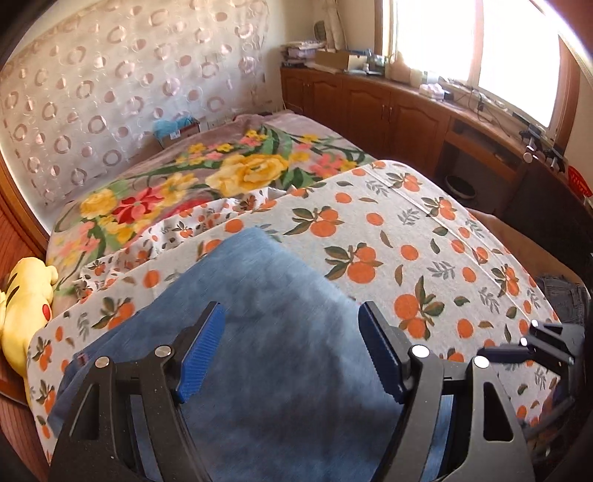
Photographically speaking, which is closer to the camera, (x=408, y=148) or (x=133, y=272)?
(x=133, y=272)

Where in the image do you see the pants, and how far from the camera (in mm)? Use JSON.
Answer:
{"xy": [260, 353], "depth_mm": 121}

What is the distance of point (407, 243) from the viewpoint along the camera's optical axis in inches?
8.69

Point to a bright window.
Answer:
(481, 48)

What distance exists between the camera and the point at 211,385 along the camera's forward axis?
108 millimetres

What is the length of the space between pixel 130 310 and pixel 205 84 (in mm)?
1779

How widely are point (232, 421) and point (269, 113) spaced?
2071 millimetres

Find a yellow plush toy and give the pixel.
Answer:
[23, 311]

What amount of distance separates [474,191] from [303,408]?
1.590m

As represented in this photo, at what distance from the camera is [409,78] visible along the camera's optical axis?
3.315 ft

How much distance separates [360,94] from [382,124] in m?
0.243

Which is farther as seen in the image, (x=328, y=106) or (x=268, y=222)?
(x=328, y=106)

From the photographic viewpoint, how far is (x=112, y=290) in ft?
0.632

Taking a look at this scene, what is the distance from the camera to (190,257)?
21.9 cm

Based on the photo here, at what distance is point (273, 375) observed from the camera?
11.6 cm

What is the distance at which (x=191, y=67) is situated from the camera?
114.3 centimetres

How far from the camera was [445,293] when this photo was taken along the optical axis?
181 millimetres

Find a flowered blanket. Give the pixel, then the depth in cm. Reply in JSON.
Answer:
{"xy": [208, 174], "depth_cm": 77.6}

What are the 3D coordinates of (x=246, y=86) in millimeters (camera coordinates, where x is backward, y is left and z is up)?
(-1466, 353, 1298)

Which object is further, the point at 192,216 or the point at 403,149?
the point at 403,149

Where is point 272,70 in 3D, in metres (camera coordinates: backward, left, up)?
(-1.492, 0.148, 1.509)
